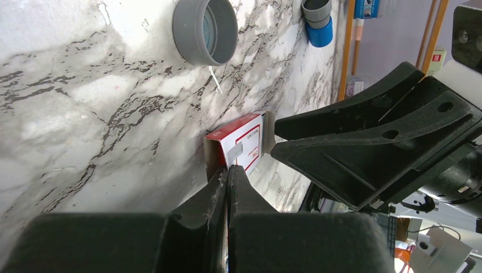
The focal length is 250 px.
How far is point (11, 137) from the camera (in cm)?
6.8
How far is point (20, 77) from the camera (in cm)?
6.8
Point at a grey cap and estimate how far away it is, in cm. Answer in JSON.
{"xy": [316, 21], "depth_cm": 26.2}
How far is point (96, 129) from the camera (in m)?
0.089
